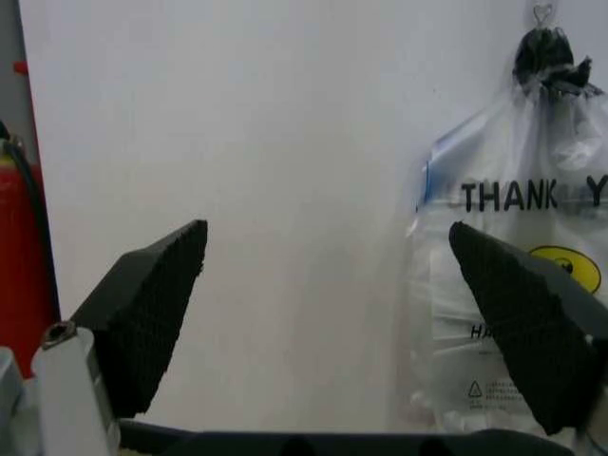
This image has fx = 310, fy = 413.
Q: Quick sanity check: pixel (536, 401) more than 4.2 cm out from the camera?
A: yep
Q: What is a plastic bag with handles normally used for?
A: It is normally used for carrying shopping or other items.
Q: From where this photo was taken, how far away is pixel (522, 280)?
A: Somewhere near 8.7 cm.
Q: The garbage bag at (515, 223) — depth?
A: Looks like 42.3 cm.
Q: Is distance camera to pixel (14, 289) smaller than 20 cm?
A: nope
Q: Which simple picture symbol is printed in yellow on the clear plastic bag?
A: Smiley
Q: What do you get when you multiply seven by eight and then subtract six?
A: Fifty
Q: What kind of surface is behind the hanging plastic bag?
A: It is a plain, pale, flat surface that looks like a wall or panel.
